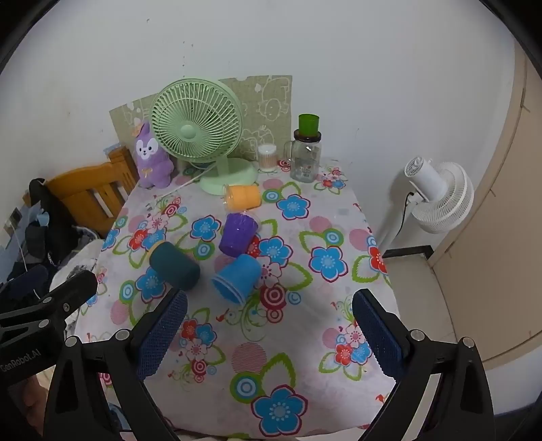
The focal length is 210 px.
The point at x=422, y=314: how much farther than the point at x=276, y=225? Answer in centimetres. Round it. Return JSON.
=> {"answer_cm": 49}
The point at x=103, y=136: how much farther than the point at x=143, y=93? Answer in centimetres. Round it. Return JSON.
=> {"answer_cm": 7}
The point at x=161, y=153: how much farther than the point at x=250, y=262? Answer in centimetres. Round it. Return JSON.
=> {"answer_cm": 18}
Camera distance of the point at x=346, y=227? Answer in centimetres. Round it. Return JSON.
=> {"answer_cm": 47}
